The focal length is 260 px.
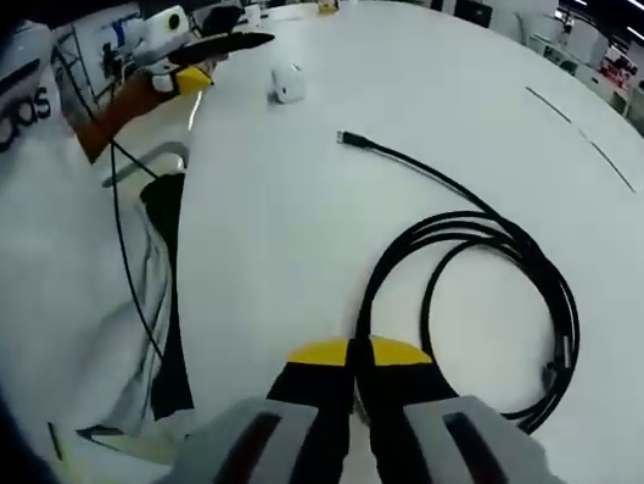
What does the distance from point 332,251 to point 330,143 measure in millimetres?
116

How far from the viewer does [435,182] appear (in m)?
0.192

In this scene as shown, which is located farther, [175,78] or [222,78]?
[222,78]

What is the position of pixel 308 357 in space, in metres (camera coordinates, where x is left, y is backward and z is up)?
(0.006, -0.094, -0.046)

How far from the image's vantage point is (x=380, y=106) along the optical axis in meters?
0.262

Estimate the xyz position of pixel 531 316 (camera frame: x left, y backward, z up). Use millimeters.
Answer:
(-137, -124, -54)

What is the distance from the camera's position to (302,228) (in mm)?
180

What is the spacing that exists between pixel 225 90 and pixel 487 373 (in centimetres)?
45.7

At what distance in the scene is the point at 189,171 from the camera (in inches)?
9.08

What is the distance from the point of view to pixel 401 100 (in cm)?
26.9

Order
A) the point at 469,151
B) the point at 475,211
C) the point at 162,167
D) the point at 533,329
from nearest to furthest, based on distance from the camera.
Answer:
the point at 533,329 → the point at 475,211 → the point at 469,151 → the point at 162,167

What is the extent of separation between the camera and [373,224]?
0.577 ft

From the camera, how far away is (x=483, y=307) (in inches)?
5.29

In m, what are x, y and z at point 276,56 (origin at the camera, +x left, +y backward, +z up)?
(0.104, -0.405, 0.360)

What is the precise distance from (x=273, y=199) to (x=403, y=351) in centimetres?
14.8

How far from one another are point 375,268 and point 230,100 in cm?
31.3

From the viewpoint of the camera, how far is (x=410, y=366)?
8.2cm

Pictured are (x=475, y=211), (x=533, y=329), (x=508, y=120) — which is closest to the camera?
(x=533, y=329)

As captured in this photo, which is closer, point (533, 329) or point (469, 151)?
point (533, 329)

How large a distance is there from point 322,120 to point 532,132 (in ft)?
0.914

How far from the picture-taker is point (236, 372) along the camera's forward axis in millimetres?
132

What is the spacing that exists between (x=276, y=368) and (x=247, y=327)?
0.031 m

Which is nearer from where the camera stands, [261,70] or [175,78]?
[175,78]
